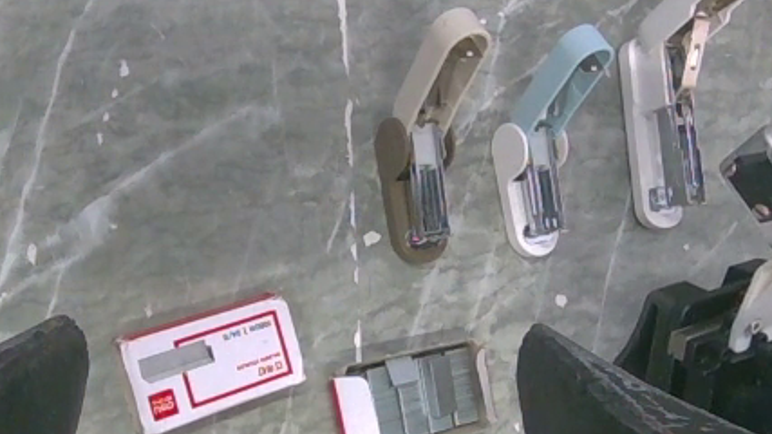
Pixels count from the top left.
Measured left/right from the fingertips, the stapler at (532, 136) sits 0.101 metres to the right.
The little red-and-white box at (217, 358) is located 0.161 metres from the end effector's fingertips.
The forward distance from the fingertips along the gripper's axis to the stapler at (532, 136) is 0.195 metres.
